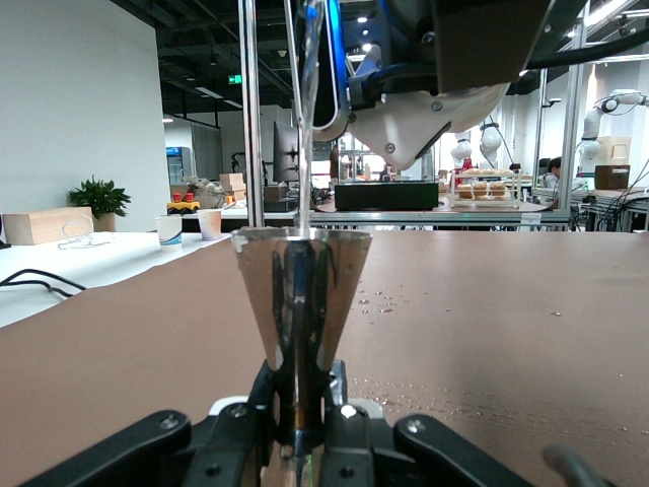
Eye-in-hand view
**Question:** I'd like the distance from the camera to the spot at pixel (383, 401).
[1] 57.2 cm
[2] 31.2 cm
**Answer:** 2

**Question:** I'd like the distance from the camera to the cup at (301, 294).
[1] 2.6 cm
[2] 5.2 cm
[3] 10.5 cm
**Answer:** 3

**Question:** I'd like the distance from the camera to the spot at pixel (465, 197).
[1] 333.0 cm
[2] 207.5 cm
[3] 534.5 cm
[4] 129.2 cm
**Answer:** 2

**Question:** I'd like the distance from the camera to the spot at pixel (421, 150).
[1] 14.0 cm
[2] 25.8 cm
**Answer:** 2

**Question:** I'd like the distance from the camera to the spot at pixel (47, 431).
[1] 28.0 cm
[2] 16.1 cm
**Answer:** 1

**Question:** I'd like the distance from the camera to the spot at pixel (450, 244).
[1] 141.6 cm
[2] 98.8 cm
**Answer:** 2

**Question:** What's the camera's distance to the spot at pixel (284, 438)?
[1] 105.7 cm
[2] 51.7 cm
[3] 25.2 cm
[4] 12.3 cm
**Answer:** 4

